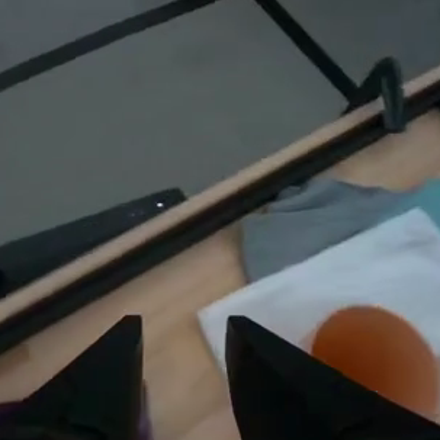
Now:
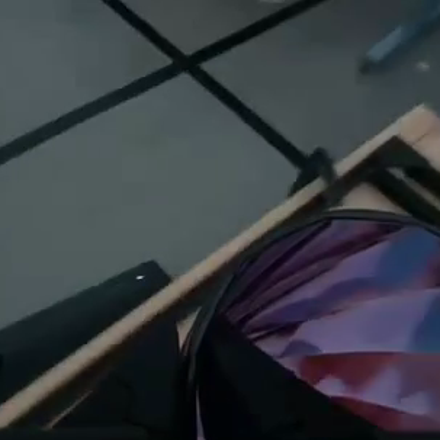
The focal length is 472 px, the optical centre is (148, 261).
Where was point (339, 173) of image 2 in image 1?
[405, 93]
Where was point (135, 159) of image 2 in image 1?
[176, 82]
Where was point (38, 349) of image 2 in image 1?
[40, 267]
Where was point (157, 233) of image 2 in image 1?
[190, 165]
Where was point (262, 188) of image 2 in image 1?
[311, 127]
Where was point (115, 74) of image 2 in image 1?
out of view
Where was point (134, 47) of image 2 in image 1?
out of view
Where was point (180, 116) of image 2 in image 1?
[231, 40]
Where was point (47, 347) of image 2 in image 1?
[49, 267]
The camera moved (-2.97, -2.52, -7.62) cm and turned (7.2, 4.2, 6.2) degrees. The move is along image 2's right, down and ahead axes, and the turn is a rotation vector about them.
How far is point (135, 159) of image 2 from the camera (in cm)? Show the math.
Match in image 1: (176, 82)
Lens distortion: small
Without the rotation = (176, 82) rotated by (-7.2, -4.2, -6.2) degrees = (125, 147)
Disparity in y = 147 − 159 = -12 px
Pixels from centre = 147 − 261 = -114 px
Depth = (focal length × move down − pixels from centre × move ahead) ÷ disparity = (472 × (-2.52) − (-114) × (-7.62)) ÷ (-12) = (-1189.44 − 868.68) ÷ (-12) = -2058.12 ÷ (-12) = 171.5 cm
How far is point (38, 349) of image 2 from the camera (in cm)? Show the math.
Match in image 1: (40, 267)
Lens distortion: small
Without the rotation = (40, 267) rotated by (-7.2, -4.2, -6.2) degrees = (6, 341)
Disparity in x = 6 − 38 = -32 px
Pixels from centre = 6 − 148 = -142 px
Depth = (focal length × move right − pixels from centre × move ahead) ÷ disparity = (472 × (-2.97) − (-142) × (-7.62)) ÷ (-32) = (-1401.84 − 1082.04) ÷ (-32) = -2483.88 ÷ (-32) = 77.6 cm
